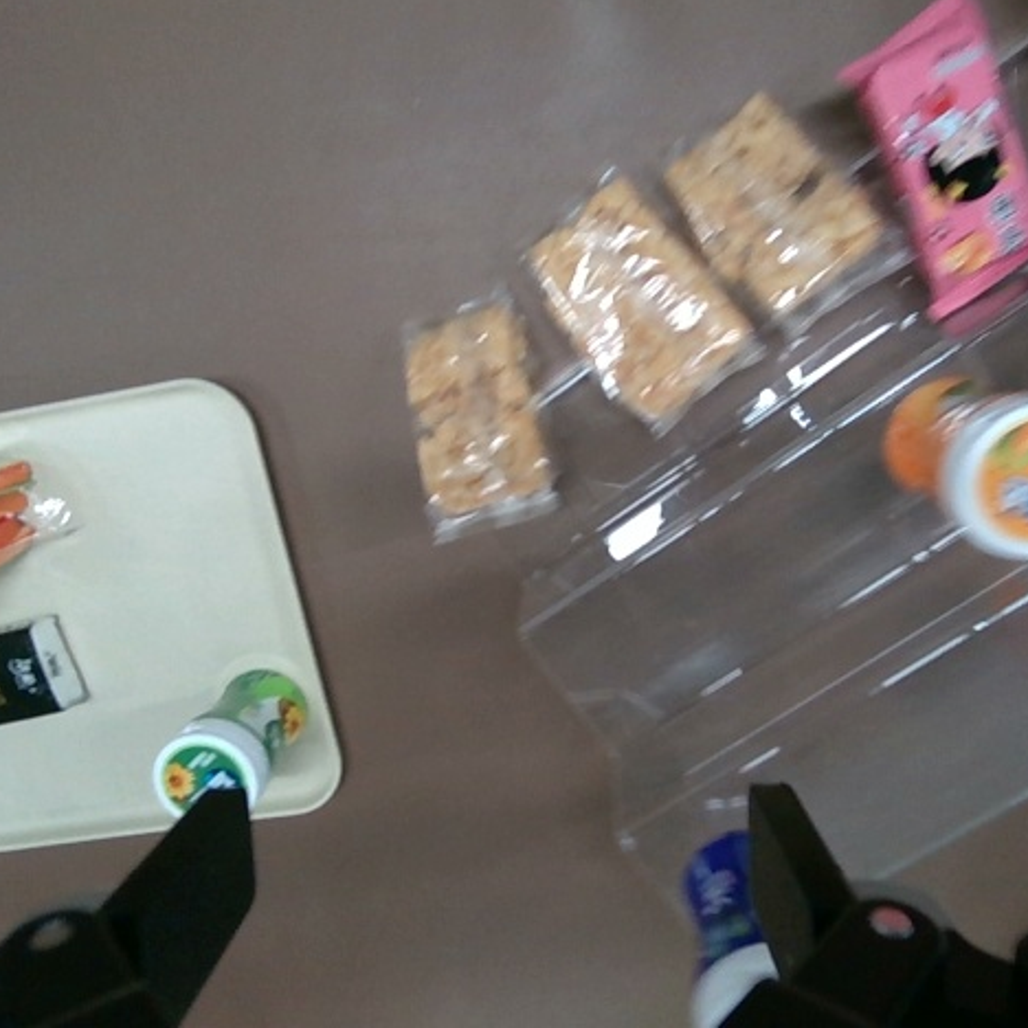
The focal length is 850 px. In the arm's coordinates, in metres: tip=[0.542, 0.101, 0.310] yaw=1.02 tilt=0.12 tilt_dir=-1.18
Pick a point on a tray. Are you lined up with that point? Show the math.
Tray: pixel (113, 545)
Spot straight below the gripper: (587, 468)
Gap right in the image ≈ -0.275 m
Gap up in the image ≈ -0.043 m
Image right, in the arm's axes = (cos(yaw), sin(yaw)) = (cos(1.02), sin(1.02)) = (0.523, 0.852)
Image up, in the arm's axes = (-sin(yaw), cos(yaw)) = (-0.852, 0.523)
Move = gap right * image right + gap up * image up = -0.275 * (0.523, 0.852) + (-0.043) * (-0.852, 0.523) = (-0.107, -0.257) m
New position = tip + move = (0.542, 0.101) + (-0.107, -0.257) = (0.435, -0.156) m
Length of the move = sqrt((-0.107)^2 + (-0.257)^2) = 0.278 m
Lined up (within 0.02 m)? 0.278 >= 0.02, so no
